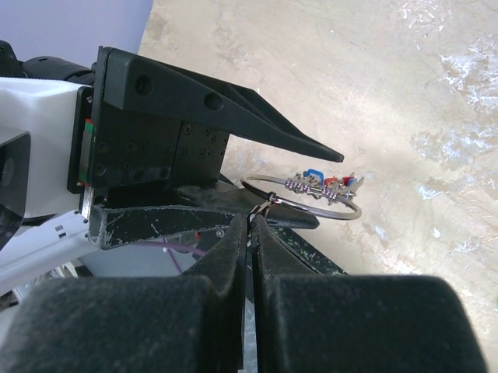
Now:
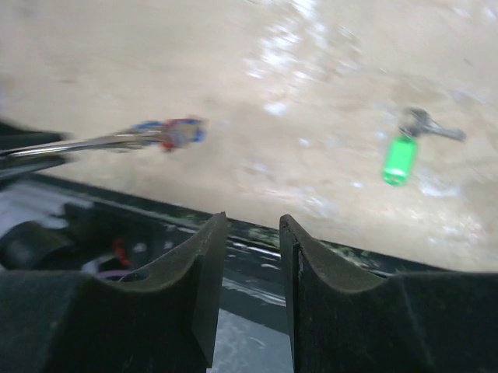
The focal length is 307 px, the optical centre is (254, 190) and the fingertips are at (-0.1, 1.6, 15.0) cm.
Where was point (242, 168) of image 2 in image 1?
[362, 223]
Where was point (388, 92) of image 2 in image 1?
out of view
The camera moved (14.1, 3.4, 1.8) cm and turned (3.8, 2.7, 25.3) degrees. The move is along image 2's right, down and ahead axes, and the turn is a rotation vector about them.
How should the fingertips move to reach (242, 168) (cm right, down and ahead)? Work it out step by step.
In image 1: (362, 223)
Lens distortion: small
Without the rotation = (362, 223) rotated by (-3.8, -2.7, -25.3) degrees = (355, 197)
Parallax in x = 355 - 242 = 113 px
Pixels from centre = 355 - 254 = 101 px
Depth = (focal length × move right - pixels from centre × move ahead) / parallax = (307 × 14.1 - 101 × 1.8) / 113 = (4328.7 - 181.8) / 113 = 4146.9 / 113 = 36.7 cm
Right of the camera = (x - centre x) × depth / focal length = (242 - 254) × 36.7 / 307 = -1.4 cm
Down from the camera = (y - centre y) × depth / focal length = (168 - 190) × 36.7 / 307 = -2.6 cm
Offset = (right, down, depth) - fingertips = (-1.4, -2.6, 36.7) - (-0.1, 1.6, 15.0) = (-1.3, -4.2, 21.7) cm
Between the fingers? no
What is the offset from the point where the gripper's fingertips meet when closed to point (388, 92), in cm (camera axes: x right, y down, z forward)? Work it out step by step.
In image 1: out of view, so can't triangulate
Depth by eye ≈ 27.9 cm
Right of the camera ≈ 12.4 cm
Down from the camera ≈ -9.1 cm
Offset = (right, down, depth) - fingertips = (12.4, -9.1, 27.9) - (-0.1, 1.6, 15.0) = (12.5, -10.7, 12.9) cm
Between the fingers? no
